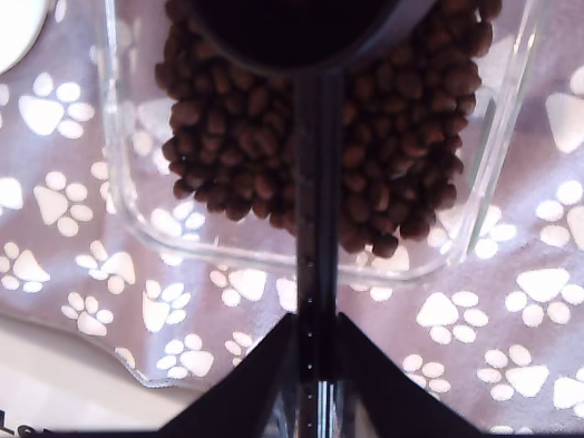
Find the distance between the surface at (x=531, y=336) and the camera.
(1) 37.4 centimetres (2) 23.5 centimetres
2
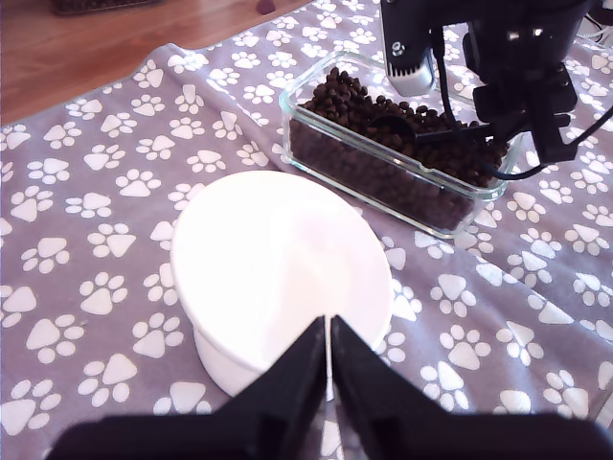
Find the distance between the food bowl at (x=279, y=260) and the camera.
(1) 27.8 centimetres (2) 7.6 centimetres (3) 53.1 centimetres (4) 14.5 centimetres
1
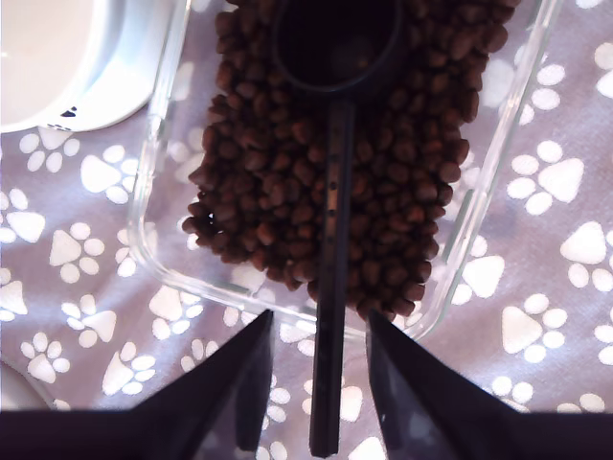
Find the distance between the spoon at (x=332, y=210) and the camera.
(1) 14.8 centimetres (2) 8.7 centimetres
1
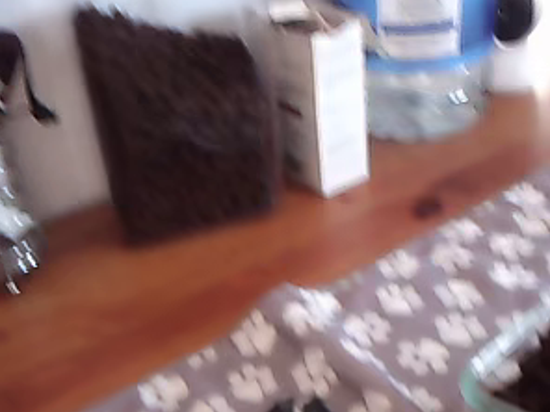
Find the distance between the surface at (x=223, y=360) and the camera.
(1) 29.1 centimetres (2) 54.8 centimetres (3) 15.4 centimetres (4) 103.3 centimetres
2
